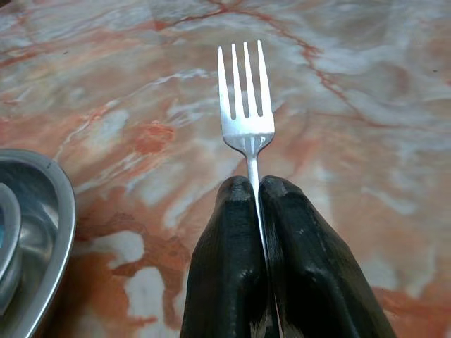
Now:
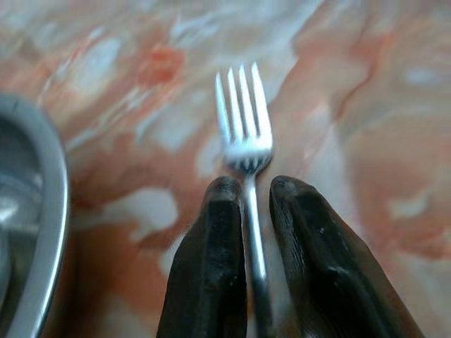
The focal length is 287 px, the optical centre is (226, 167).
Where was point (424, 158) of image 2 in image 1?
hidden
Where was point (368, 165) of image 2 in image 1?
hidden
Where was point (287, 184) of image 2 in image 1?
on the gripper
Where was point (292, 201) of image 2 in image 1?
on the gripper
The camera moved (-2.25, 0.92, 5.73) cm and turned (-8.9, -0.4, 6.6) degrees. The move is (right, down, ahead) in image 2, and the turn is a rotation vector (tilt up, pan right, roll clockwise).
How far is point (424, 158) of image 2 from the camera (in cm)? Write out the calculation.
Same point in image 1: hidden, so can't triangulate
Estimated depth ≈ 10.9 cm
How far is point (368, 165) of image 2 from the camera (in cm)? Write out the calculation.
Same point in image 1: hidden, so can't triangulate
Estimated depth ≈ 11.1 cm
